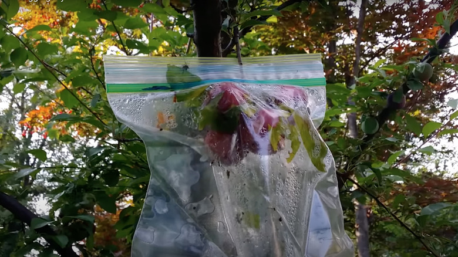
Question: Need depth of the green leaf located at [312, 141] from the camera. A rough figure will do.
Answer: 55 centimetres

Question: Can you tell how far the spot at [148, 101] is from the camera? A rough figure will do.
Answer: 53 centimetres

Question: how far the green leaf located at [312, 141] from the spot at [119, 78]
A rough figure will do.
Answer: 19 centimetres

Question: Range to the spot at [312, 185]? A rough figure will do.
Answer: 55 centimetres

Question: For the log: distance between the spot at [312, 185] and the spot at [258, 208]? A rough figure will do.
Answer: 7 centimetres

